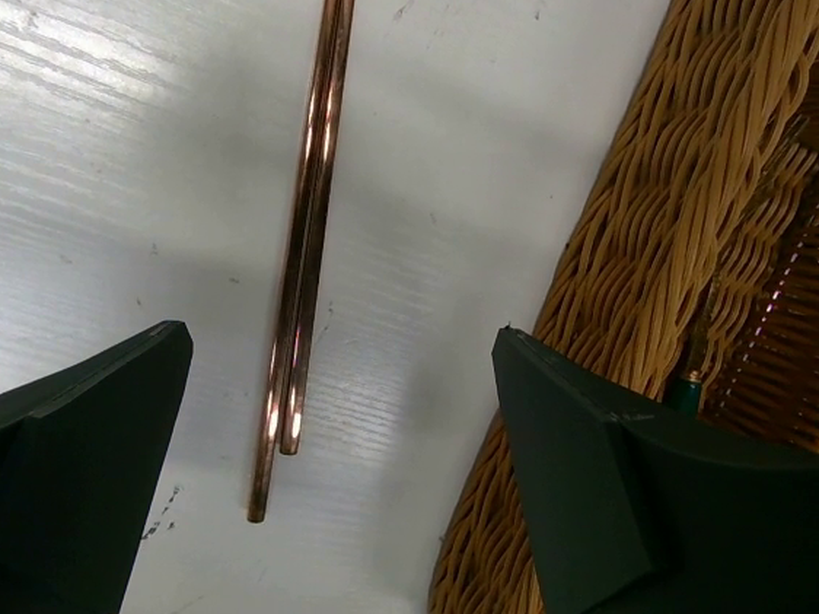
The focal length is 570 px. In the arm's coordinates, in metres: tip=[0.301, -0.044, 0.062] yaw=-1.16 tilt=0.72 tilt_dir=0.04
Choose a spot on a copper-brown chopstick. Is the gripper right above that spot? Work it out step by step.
Copper-brown chopstick: pixel (283, 337)
Where the gripper would land: (299, 291)
Offset right in the picture ~ -0.005 m
Offset up in the picture ~ -0.016 m
Picture right, in the arm's axes = (cos(yaw), sin(yaw)) = (cos(-1.16), sin(-1.16)) = (0.399, -0.917)
Picture up, in the arm's axes = (-sin(yaw), cos(yaw)) = (0.917, 0.399)
Move = offset right * picture right + offset up * picture up = -0.005 * (0.399, -0.917) + (-0.016) * (0.917, 0.399) = (-0.017, -0.002) m
Target = tip + move = (0.301, -0.044) + (-0.017, -0.002) = (0.284, -0.046) m
Distance to move = sqrt((-0.017)**2 + (-0.002)**2) = 0.017 m
Lined up (within 0.02 m)? 0.017 < 0.02, so yes
